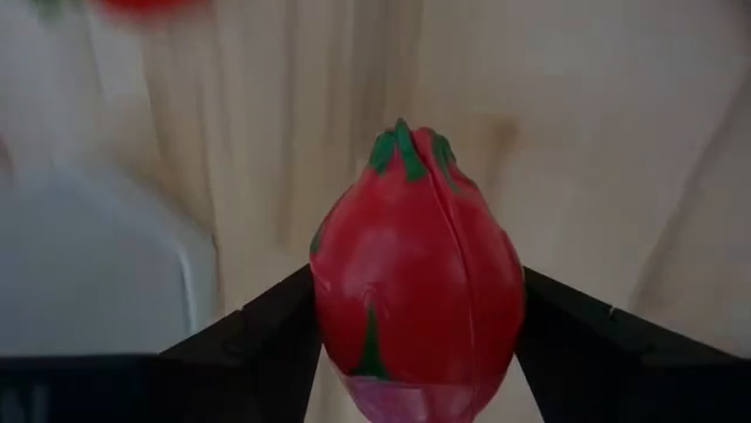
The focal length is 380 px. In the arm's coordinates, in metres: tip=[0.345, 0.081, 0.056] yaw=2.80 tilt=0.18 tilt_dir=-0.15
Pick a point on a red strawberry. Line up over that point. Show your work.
Red strawberry: at (418, 276)
Going straight down, the gripper lands at: (413, 281)
Error right in the picture ≈ 0.004 m
Error up in the picture ≈ 0.022 m
Picture right, in the arm's axes = (cos(yaw), sin(yaw)) = (cos(2.80), sin(2.80)) = (-0.942, 0.335)
Picture up, in the arm's axes = (-sin(yaw), cos(yaw)) = (-0.335, -0.942)
Move = error right * picture right + error up * picture up = 0.004 * (-0.942, 0.335) + 0.022 * (-0.335, -0.942) = (-0.011, -0.019) m
Goal = tip + move = (0.345, 0.081) + (-0.011, -0.019) = (0.334, 0.062) m
Distance to move = sqrt((-0.011)^2 + (-0.019)^2) = 0.022 m
Already lined up (within 0.02 m)? 0.022 >= 0.02, so no
